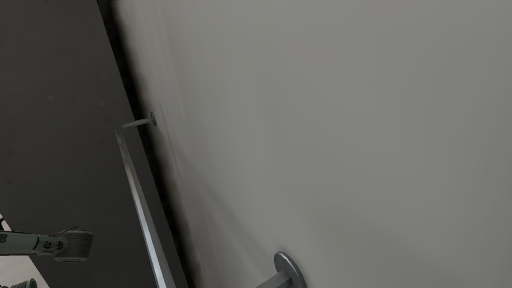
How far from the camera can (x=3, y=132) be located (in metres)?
0.726

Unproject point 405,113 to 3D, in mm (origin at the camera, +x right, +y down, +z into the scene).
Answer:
(62, -13, 103)

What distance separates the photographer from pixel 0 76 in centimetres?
68.8

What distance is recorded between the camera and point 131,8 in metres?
0.569

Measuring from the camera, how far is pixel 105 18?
129.6 centimetres

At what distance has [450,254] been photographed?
0.344 ft

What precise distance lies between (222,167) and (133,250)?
3.110 feet

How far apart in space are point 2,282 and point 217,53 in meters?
2.553

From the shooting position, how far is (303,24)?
13.7 centimetres

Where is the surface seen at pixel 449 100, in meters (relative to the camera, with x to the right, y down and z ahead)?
(0.068, -0.015, 0.088)

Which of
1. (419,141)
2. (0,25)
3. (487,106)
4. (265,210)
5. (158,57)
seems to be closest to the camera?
(487,106)

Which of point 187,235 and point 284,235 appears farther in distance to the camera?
point 187,235

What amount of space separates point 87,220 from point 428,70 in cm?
111.7

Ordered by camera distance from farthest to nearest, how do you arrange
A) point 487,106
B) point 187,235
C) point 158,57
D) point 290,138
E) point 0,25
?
point 187,235, point 0,25, point 158,57, point 290,138, point 487,106

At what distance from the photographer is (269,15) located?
15.9cm

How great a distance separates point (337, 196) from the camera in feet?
0.509

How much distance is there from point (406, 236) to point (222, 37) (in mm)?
202

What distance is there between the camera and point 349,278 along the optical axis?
17.0 centimetres

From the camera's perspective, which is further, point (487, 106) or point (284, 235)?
point (284, 235)

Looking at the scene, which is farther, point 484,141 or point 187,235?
point 187,235

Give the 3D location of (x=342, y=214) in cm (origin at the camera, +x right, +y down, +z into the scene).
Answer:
(5.4, 4.4, 15.6)

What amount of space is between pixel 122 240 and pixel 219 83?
39.82 inches

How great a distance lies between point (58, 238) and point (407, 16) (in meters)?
0.908
